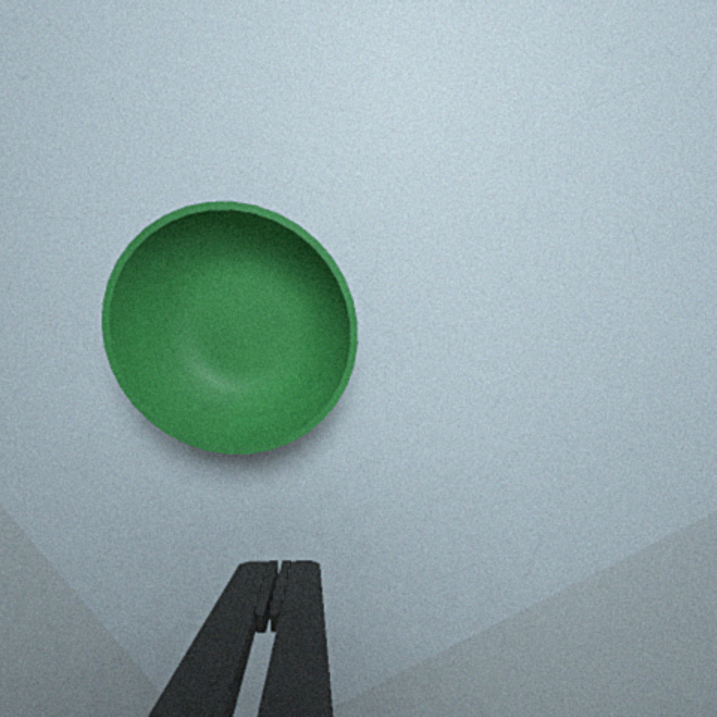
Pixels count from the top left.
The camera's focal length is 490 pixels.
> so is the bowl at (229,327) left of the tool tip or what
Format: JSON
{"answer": true}
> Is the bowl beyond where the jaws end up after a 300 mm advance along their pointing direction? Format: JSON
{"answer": false}
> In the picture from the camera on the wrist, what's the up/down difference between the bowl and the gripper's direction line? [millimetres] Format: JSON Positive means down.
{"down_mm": -32}
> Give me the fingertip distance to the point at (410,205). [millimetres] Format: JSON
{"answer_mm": 157}
